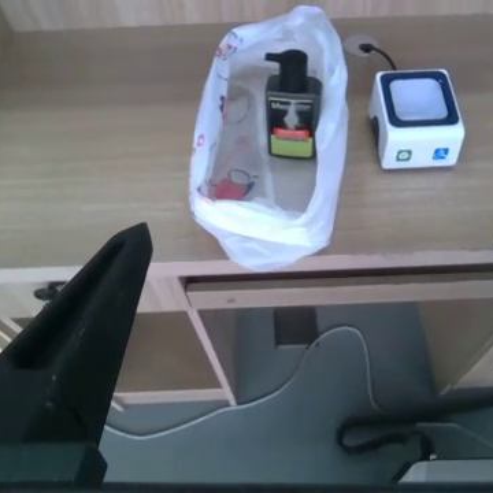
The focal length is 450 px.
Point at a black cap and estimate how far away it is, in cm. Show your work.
Location: (292, 60)
Endpoints: (286, 51), (286, 91)
Apparent size = 91 - 51 = 40 px
Physical size ≈ 4.0 cm
Distance = focal length * physical size / apparent size = 450 * 4.0 / 40 = 45.0 cm
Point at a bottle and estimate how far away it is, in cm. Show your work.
Location: (292, 88)
Endpoints: (266, 104), (319, 104)
Apparent size = 319 - 266 = 53 px
Physical size ≈ 6.0 cm
Distance = focal length * physical size / apparent size = 450 * 6.0 / 53 = 50.9 cm
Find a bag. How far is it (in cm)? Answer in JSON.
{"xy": [274, 232], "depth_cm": 43.5}
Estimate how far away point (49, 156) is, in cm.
58.9
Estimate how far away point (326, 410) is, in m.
1.101
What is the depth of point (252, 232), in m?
0.437
